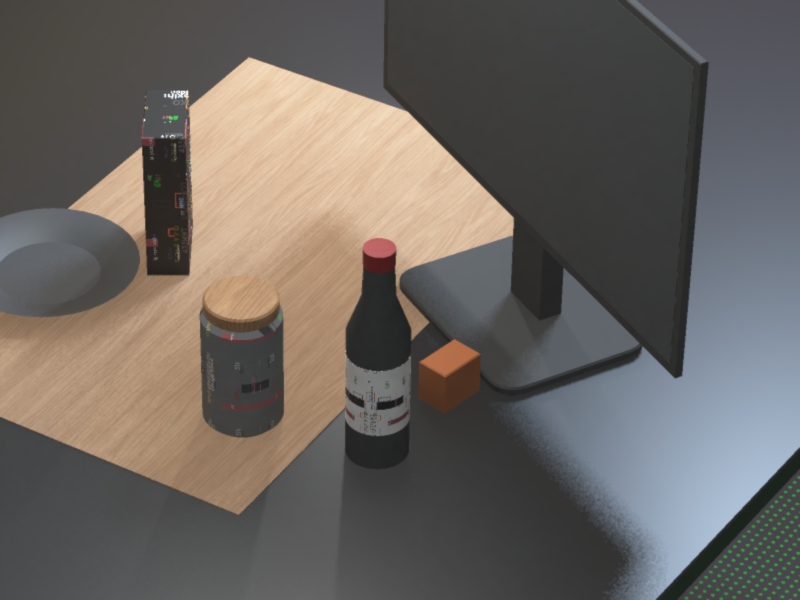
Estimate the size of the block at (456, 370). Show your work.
True size: about 7.2 cm
Opposite edges: (418, 397), (480, 355)
Size in the image = sqrt((480 - 418)^2 + (397 - 355)^2) = 75 px
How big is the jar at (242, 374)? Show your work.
True size: about 15.2 cm
Opposite edges: (242, 276), (242, 437)
Size in the image = 437 - 276 = 161 px
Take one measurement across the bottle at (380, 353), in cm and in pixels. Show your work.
True size: about 5.9 cm
Opposite edges: (345, 353), (410, 353)
Size in the image = 410 - 345 = 65 px
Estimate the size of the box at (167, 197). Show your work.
True size: about 18.5 cm
Opposite edges: (164, 90), (170, 275)
Size in the image = sqrt((170 - 164)^2 + (275 - 90)^2) = 185 px
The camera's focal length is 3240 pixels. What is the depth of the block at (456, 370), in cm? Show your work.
Distance from the camera = focal length * true size / size in the image = 3240 * 7.2 / 75 = 311.0 cm
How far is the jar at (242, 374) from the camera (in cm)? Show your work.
Distance from the camera = focal length * true size / size in the image = 3240 * 15.2 / 161 = 305.9 cm
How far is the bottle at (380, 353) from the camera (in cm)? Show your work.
Distance from the camera = focal length * true size / size in the image = 3240 * 5.9 / 65 = 294.1 cm
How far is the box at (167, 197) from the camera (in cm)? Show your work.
Distance from the camera = focal length * true size / size in the image = 3240 * 18.5 / 185 = 324.0 cm
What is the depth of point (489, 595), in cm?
286.1
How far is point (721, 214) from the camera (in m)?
3.333
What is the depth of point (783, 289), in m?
3.231
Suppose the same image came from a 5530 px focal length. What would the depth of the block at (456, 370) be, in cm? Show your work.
Distance from the camera = focal length * true size / size in the image = 5530 * 7.2 / 75 = 530.9 cm
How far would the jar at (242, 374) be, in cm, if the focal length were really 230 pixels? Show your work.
Distance from the camera = focal length * true size / size in the image = 230 * 15.2 / 161 = 21.7 cm
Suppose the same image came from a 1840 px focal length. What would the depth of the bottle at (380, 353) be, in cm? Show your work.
Distance from the camera = focal length * true size / size in the image = 1840 * 5.9 / 65 = 167.0 cm
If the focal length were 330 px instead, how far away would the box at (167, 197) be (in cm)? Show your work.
Distance from the camera = focal length * true size / size in the image = 330 * 18.5 / 185 = 33.0 cm
